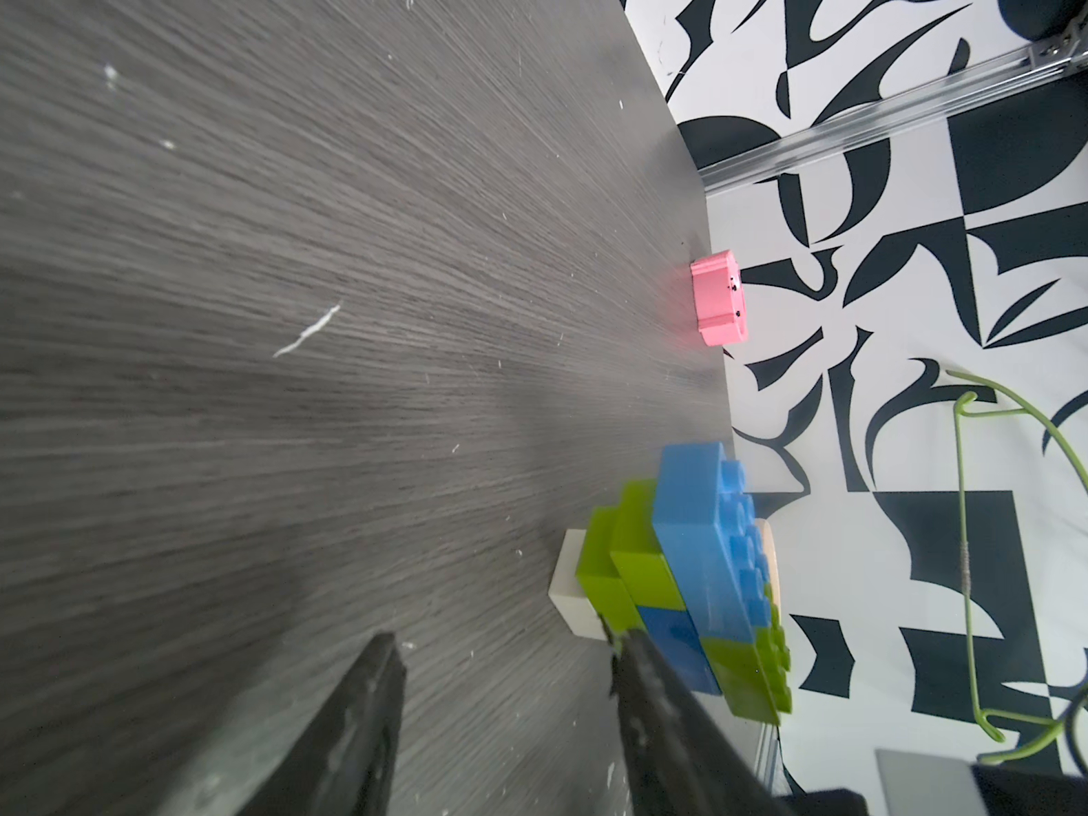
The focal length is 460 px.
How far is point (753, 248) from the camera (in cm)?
73.2
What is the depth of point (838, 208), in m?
0.671
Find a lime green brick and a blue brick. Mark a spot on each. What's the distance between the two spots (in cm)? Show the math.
Lime green brick: pixel (637, 555), depth ≈ 14.7 cm
Blue brick: pixel (706, 531), depth ≈ 13.1 cm
Difference across the image ≈ 1.8 cm
Depth difference = 14.7 - 13.1 = 1.6 cm
Total distance = sqrt(difference across the image^2 + depth difference^2) = sqrt(1.8^2 + 1.6^2) = 2.4 cm
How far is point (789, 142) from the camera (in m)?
0.682
